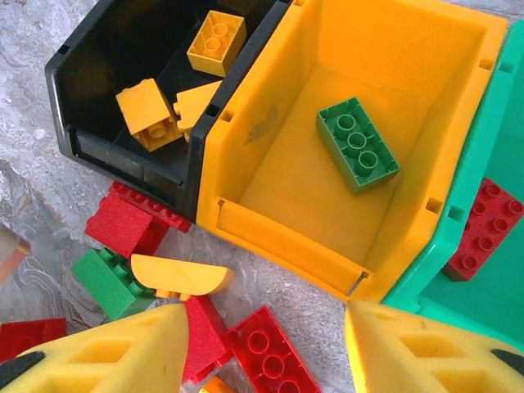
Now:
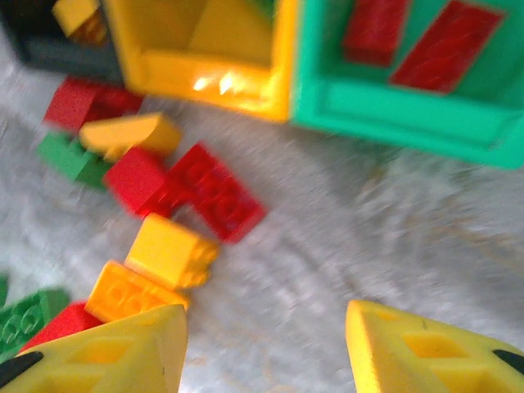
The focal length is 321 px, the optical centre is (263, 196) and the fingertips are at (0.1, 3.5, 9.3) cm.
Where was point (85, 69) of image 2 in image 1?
[145, 185]
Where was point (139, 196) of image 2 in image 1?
[197, 361]
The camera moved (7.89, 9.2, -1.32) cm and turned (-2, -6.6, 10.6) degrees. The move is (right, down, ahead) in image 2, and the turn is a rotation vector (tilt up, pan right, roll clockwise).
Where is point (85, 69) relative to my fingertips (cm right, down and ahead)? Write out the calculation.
In image 1: (145, 185)
Lens distortion: small
Without the rotation = (145, 185) rotated by (2, 6.6, -10.6) degrees = (184, 192)
Parallax in y = 192 − 69 = 123 px
Pixels from centre = 192 − 196 = -4 px
Depth = (focal length × move down − pixels from centre × move ahead) ÷ parallax = (321 × 9.2 − (-4) × (-1.32)) ÷ 123 = (2953.2 − 5.28) ÷ 123 = 2947.92 ÷ 123 = 24.0 cm
Right of the camera ≈ -13.5 cm
Down from the camera ≈ -9.6 cm
Offset = (right, down, depth) − fingertips = (-13.5, -9.6, 24.0) − (0.1, 3.5, 9.3) = (-13.6, -13.1, 14.7) cm
Between the fingers? no
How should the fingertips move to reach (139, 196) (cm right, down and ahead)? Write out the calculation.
In image 1: (197, 361)
Lens distortion: small
Without the rotation = (197, 361) rotated by (2, 6.6, -10.6) degrees = (265, 351)
Parallax in y = 351 − 196 = 155 px
Pixels from centre = 351 − 196 = 155 px
Depth = (focal length × move down − pixels from centre × move ahead) ÷ parallax = (321 × 9.2 − 155 × (-1.32)) ÷ 155 = (2953.2 − (-204.6)) ÷ 155 = 3157.8 ÷ 155 = 20.4 cm
Right of the camera = (x − centre x) × depth ÷ focal length = (139 − 263) × 20.4 ÷ 321 = -7.9 cm
Down from the camera = (y − centre y) × depth ÷ focal length = (196 − 196) × 20.4 ÷ 321 = 0.0 cm
Offset = (right, down, depth) − fingertips = (-7.9, 0.0, 20.4) − (0.1, 3.5, 9.3) = (-8.0, -3.5, 11.1) cm
Between the fingers? no
